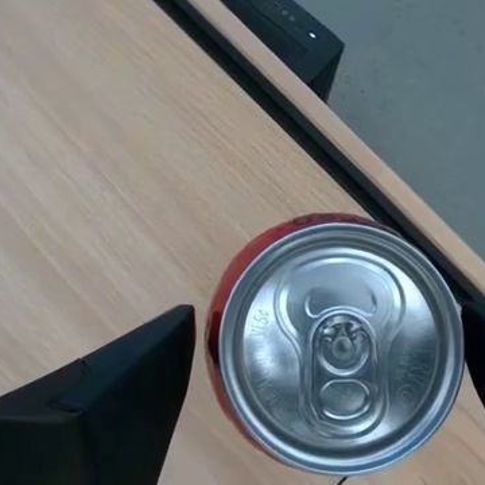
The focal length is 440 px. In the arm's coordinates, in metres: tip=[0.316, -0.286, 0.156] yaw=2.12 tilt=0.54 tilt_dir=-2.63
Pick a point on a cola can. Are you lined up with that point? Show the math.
Cola can: at (336, 336)
Spot straight below the gripper: (333, 319)
Gap right in the image ≈ 0.000 m
Gap up in the image ≈ -0.004 m
Image right, in the arm's axes = (cos(yaw), sin(yaw)) = (cos(2.12), sin(2.12)) = (-0.522, 0.853)
Image up, in the arm's axes = (-sin(yaw), cos(yaw)) = (-0.853, -0.522)
Move = gap right × image right + gap up × image up = 0.000 × (-0.522, 0.853) + (-0.004) × (-0.853, -0.522) = (0.003, 0.002) m
Target = tip + move = (0.316, -0.286) + (0.003, 0.002) = (0.319, -0.284) m
Length of the move = √(0.003² + 0.002²) = 0.004 m
Lined up (within 0.02 m)? 0.004 < 0.02, so yes
